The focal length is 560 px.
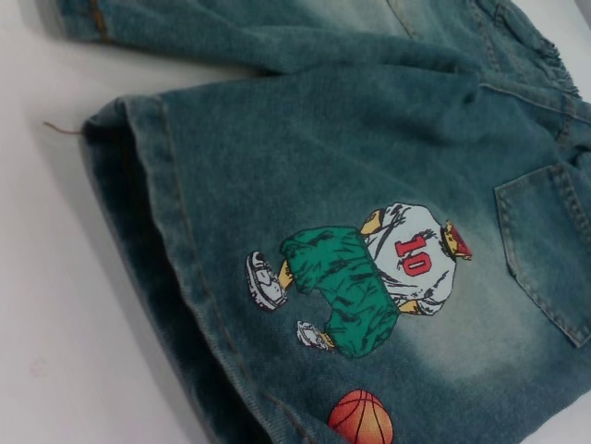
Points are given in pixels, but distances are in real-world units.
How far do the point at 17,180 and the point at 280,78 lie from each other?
0.126m

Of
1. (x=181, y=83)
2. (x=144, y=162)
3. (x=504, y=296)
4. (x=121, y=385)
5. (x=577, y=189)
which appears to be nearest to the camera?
(x=121, y=385)

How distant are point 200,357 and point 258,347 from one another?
0.074 feet

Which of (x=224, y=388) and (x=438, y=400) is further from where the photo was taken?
(x=438, y=400)

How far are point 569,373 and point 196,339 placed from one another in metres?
0.238

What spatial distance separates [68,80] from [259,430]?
142 mm

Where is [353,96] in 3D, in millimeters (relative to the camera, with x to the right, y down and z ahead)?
(33, -66, 289)

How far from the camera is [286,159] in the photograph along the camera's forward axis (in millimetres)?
258

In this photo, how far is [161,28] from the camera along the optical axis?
0.224 meters

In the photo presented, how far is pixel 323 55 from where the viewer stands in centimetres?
27.3

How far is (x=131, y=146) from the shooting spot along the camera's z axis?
0.673 feet

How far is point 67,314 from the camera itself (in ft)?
0.565

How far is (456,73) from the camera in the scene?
0.334 meters

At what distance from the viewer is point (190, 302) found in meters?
0.195

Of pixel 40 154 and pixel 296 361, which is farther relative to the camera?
pixel 296 361

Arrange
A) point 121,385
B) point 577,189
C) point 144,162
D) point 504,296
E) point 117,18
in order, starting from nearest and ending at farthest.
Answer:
point 121,385, point 144,162, point 117,18, point 504,296, point 577,189

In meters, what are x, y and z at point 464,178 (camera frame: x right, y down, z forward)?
(0.110, -0.030, 0.356)

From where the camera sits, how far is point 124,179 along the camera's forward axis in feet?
0.659

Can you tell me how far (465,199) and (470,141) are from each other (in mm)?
43

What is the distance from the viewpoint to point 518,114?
0.403m

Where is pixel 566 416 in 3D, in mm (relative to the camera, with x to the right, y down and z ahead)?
(159, 109, 325)

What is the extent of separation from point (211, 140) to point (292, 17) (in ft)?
0.404

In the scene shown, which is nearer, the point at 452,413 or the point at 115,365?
the point at 115,365
